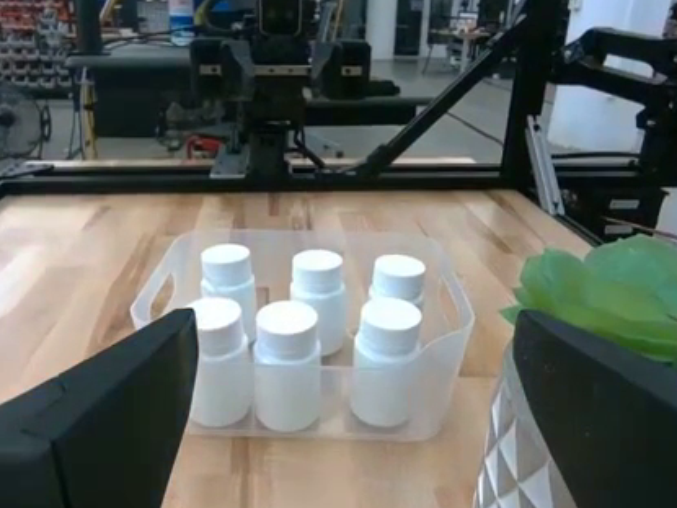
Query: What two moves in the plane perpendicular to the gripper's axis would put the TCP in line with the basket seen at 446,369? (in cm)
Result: Right: 7.5 cm, then down: 13.7 cm.
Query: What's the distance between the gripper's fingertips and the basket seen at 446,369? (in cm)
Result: 24.8 cm.
